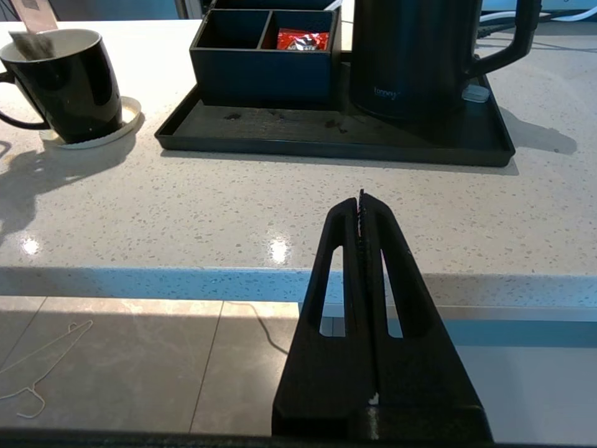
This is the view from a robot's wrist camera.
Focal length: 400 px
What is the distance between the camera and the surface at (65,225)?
0.350 metres

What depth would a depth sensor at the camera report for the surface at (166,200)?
0.365 metres

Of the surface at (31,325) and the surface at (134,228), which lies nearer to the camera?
the surface at (134,228)

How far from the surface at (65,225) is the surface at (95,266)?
0.069 metres

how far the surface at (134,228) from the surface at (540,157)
0.367 metres

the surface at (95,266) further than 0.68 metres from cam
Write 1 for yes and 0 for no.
0

